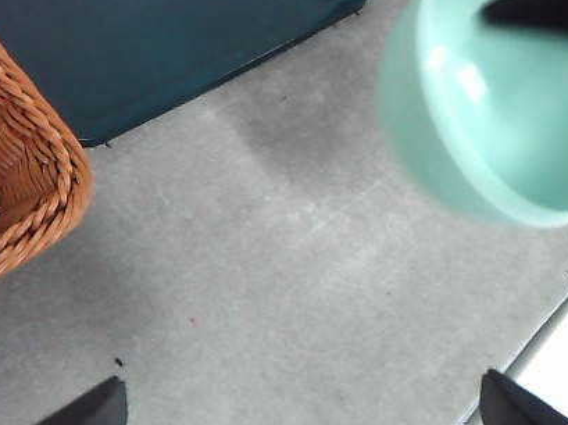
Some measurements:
Question: What distance is there between the spot at 3,43 and the spot at 306,124? Report lengths in cm.
Answer: 18.2

Question: What distance is there between the spot at 332,354 and the spot at 185,214? Report lengths in cm.
Answer: 11.7

Question: What distance is there between the spot at 456,368 and the spot at 358,132? Report lengths in cm.
Answer: 16.7

